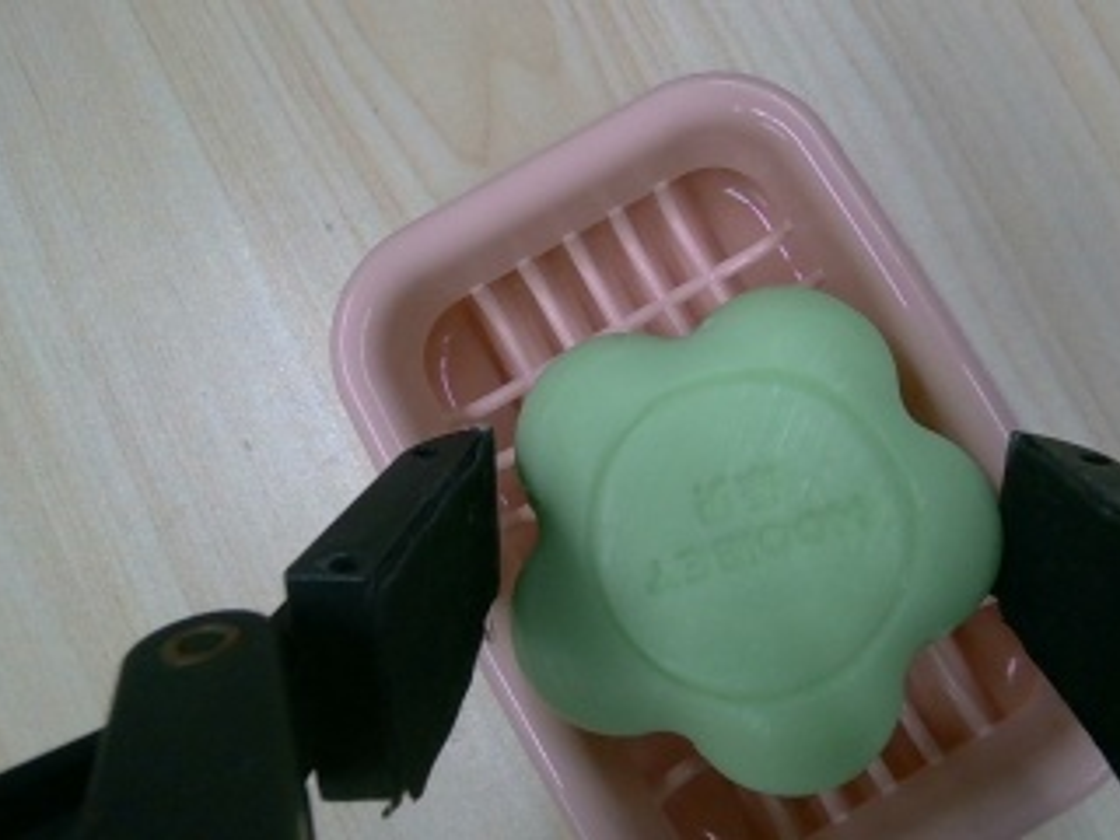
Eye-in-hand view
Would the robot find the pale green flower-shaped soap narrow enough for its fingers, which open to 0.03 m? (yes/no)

no

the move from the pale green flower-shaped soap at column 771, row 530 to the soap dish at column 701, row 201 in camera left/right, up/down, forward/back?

left 0.007 m, up 0.049 m, forward 0.033 m

